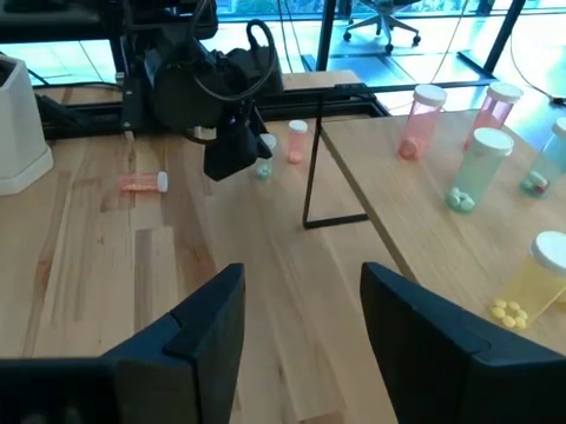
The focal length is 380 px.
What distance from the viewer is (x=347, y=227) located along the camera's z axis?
48.8 cm

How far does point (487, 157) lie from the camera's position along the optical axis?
0.268 m

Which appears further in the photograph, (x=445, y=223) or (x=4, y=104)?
(x=4, y=104)

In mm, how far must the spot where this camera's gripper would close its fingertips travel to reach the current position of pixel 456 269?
186

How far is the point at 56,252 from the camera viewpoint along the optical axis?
1.388 ft

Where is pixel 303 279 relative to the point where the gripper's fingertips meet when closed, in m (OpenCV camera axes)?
(0.015, 0.056, 0.314)

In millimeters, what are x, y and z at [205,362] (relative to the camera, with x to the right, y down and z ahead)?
(-13, 25, 63)

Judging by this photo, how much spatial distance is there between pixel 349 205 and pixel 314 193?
0.051 m

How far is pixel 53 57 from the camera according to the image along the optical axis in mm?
797

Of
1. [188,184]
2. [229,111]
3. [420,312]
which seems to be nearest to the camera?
[420,312]

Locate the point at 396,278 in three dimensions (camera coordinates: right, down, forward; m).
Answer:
(0.028, 0.016, 0.094)

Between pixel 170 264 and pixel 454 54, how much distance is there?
3.560m

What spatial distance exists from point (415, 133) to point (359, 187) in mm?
74

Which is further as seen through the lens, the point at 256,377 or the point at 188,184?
the point at 188,184

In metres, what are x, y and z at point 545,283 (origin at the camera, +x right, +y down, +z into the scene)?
(0.134, 0.037, 0.198)

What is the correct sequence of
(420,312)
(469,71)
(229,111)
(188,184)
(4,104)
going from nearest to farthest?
(420,312) < (229,111) < (4,104) < (188,184) < (469,71)

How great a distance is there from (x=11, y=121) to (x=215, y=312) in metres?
0.491

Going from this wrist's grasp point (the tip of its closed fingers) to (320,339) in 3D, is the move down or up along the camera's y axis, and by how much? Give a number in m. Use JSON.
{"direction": "down", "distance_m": 0.106}

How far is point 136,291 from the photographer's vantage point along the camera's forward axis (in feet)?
1.296

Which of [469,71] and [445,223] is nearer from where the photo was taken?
[445,223]

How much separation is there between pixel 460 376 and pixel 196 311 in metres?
0.047

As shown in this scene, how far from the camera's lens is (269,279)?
0.420 meters

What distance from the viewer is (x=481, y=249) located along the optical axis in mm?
275

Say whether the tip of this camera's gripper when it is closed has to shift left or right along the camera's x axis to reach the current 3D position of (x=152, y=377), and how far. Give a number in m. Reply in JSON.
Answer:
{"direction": "left", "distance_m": 0.022}

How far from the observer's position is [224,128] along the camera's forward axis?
0.416 metres

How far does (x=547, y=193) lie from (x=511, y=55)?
3.638 m

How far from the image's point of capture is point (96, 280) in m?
0.400
